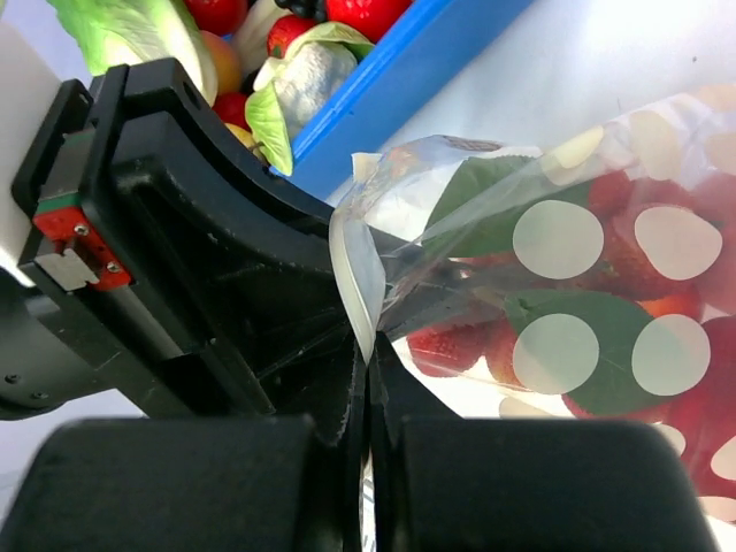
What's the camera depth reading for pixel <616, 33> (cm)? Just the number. 31.6
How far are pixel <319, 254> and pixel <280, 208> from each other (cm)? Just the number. 1.9
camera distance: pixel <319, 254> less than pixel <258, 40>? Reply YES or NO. YES
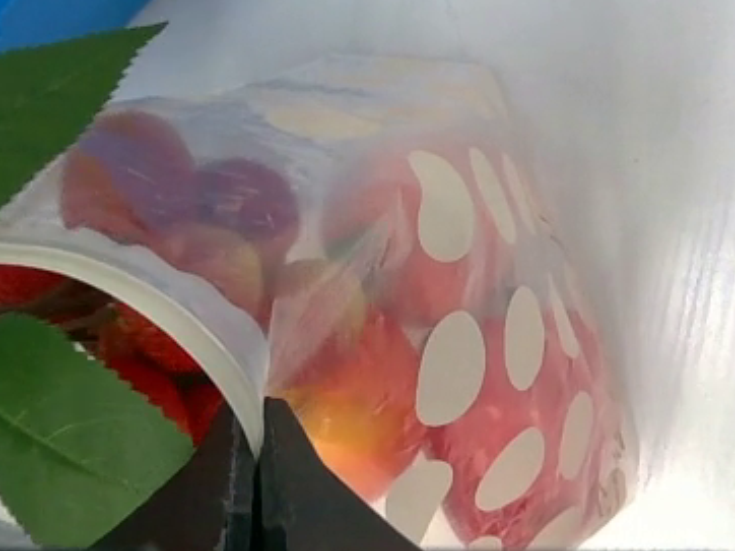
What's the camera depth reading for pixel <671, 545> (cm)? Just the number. 34.4
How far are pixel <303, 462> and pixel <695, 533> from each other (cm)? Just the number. 28.6
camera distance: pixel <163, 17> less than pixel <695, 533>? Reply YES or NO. NO
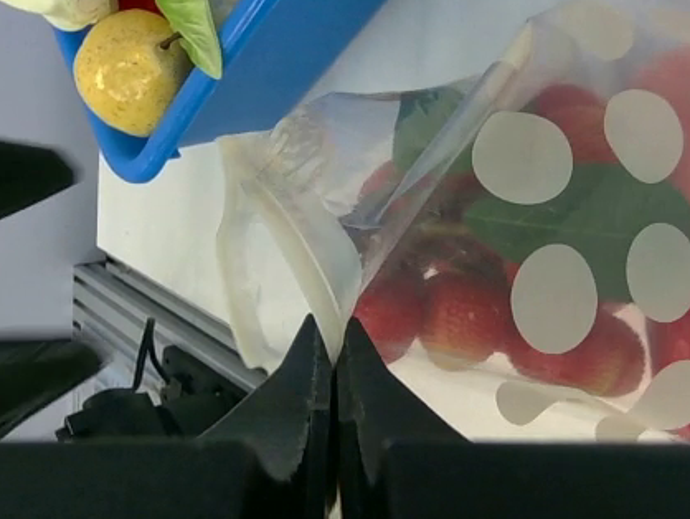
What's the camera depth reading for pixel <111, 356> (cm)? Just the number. 73.2
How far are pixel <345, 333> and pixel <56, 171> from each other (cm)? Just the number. 12.4
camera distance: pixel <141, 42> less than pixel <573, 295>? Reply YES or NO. NO
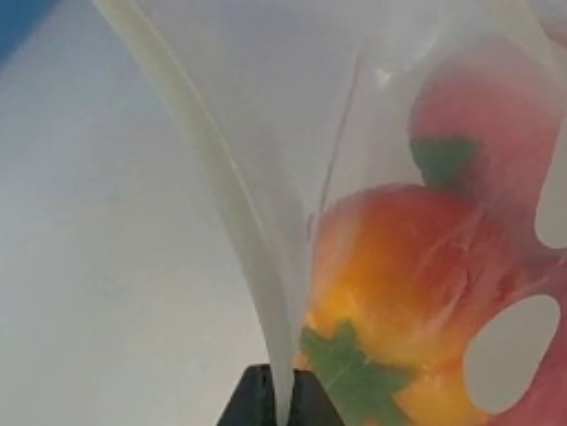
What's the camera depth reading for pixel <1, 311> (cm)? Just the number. 45.8
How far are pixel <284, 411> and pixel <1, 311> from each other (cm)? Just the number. 37.2
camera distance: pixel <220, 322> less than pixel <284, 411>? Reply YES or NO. NO
